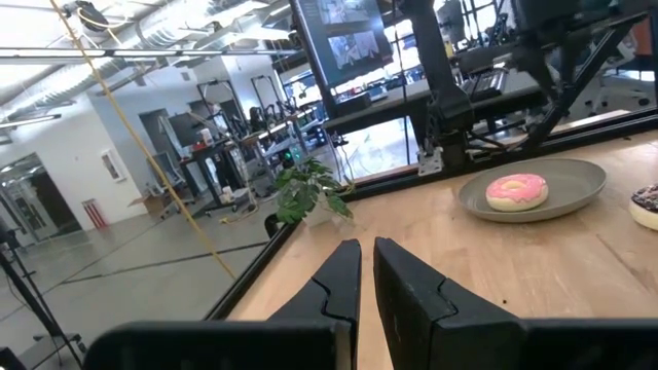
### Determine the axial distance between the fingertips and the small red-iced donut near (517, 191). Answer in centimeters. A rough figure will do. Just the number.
33

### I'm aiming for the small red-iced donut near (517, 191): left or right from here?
right

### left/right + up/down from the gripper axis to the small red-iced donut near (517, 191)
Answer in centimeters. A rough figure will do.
right: 24; down: 10

